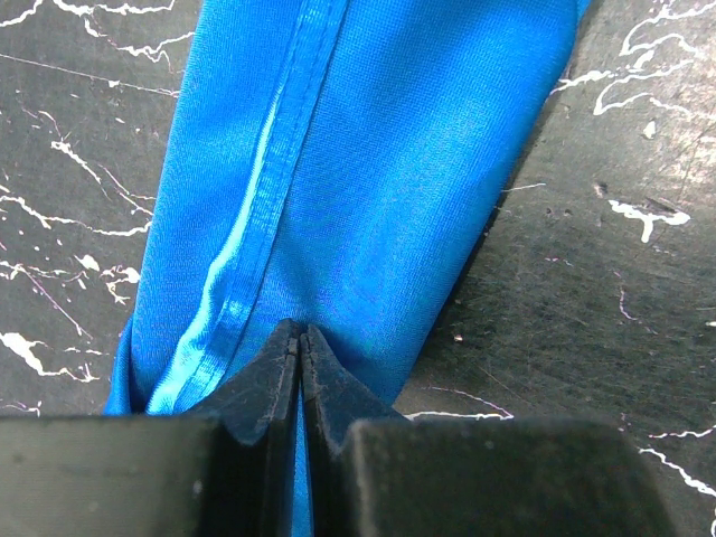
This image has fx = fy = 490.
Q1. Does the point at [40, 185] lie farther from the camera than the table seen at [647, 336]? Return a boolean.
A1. True

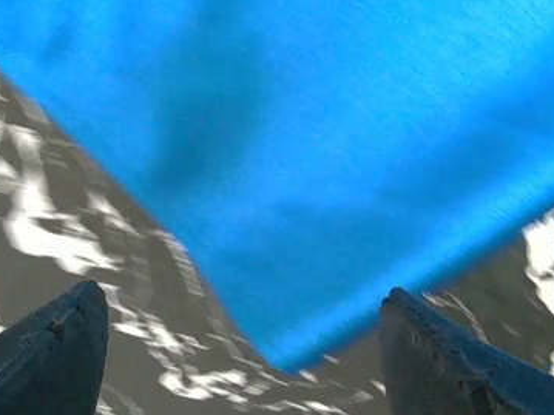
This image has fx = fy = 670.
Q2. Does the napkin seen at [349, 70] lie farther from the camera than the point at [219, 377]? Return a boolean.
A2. False

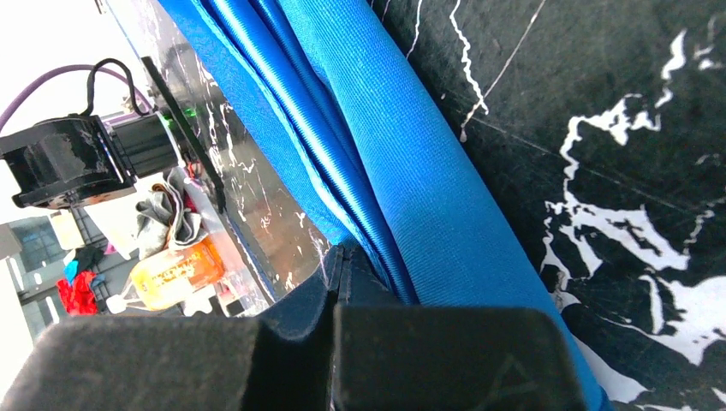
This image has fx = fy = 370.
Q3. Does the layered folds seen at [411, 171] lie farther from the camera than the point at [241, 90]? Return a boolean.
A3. False

